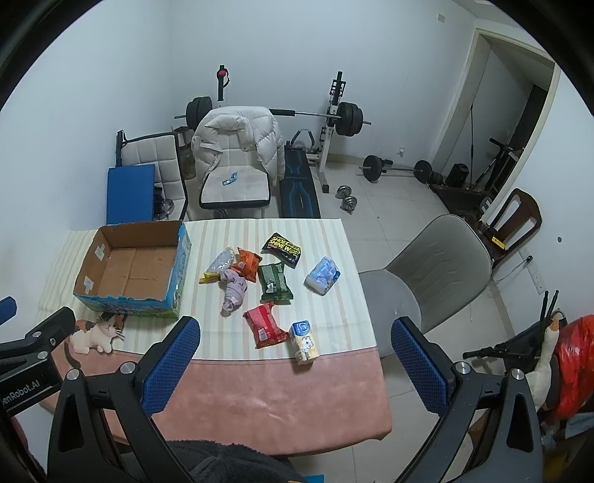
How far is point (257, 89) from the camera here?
169.0cm

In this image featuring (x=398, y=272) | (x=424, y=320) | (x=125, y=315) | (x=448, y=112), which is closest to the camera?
(x=125, y=315)

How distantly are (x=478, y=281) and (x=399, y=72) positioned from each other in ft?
7.001

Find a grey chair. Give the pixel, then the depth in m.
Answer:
(438,267), 0.841 m

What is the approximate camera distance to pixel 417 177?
8.359 ft

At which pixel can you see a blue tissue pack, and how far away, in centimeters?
[323, 274], 63.1 centimeters

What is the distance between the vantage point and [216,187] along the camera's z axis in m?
1.318

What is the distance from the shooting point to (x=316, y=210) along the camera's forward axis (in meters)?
1.734

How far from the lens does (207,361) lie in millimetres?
479

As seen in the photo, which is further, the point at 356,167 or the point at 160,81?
the point at 356,167

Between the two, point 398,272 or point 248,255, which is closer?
point 248,255

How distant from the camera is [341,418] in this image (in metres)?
0.431

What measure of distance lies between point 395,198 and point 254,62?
6.330 feet

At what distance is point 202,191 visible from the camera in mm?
1281

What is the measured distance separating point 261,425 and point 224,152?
1494 mm

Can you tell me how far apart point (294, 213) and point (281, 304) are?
1180 millimetres

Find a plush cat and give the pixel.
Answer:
(98, 334)

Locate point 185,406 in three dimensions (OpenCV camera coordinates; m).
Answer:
(-0.256, 0.360, 0.400)

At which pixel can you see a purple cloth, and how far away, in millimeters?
(234,290), 565 millimeters

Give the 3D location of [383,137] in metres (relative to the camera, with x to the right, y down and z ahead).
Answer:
(1.000, -1.302, 2.224)

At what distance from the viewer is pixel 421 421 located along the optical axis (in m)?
0.938
